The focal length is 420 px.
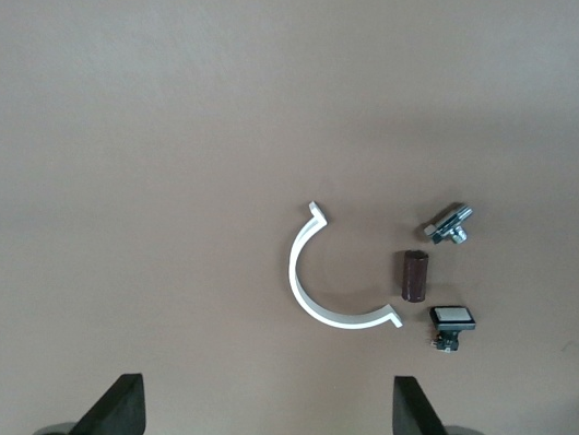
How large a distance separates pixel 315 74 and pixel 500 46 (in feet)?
0.669

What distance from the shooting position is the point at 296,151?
1.656 ft

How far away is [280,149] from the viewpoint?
1.655ft

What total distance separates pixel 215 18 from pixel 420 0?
218 millimetres

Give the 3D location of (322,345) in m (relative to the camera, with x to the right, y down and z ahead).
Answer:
(0.046, 0.180, 0.582)

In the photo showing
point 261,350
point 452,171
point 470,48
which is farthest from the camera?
point 261,350

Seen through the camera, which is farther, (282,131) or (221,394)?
(221,394)

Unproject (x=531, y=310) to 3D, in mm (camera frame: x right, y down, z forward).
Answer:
(327, 126, 558)

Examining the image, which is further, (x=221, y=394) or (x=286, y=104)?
(x=221, y=394)

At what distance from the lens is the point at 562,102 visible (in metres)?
0.479

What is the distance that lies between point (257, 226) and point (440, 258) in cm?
23.8

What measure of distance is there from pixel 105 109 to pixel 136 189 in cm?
9.7

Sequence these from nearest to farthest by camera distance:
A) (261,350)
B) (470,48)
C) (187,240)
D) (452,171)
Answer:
1. (470,48)
2. (452,171)
3. (187,240)
4. (261,350)

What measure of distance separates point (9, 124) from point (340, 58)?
1.289 feet

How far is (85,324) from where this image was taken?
1.912 ft

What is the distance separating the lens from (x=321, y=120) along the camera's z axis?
0.494m

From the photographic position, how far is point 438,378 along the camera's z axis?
23.34 inches

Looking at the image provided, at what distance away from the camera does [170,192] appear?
20.64 inches

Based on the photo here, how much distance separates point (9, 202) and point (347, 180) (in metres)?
0.424

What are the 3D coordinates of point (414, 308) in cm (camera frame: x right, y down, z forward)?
(16.8, 12.3, 56.1)

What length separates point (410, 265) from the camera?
521mm

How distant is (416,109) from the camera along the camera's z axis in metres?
0.487

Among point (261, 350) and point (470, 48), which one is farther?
point (261, 350)
